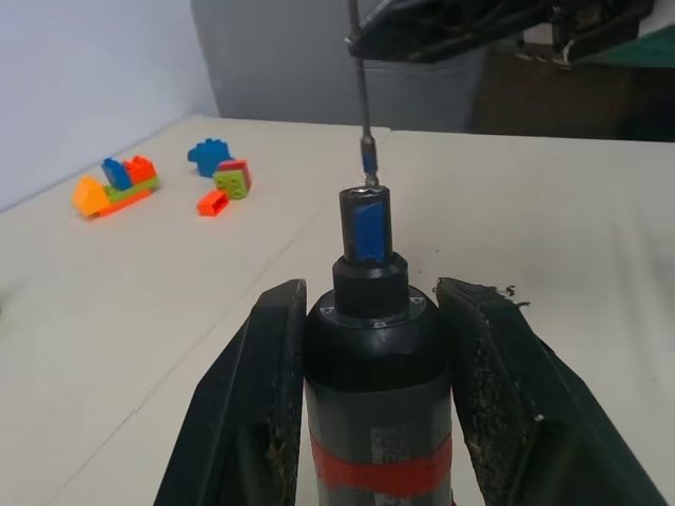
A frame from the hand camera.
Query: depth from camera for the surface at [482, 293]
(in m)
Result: 0.080 metres
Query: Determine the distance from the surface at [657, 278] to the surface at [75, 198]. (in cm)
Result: 56.7 centimetres
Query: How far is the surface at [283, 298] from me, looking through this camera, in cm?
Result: 8.2 centimetres
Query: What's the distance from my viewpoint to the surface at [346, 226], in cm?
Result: 8.5 centimetres
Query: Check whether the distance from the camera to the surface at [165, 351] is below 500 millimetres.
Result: yep
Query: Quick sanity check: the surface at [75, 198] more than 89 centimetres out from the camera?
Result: nope
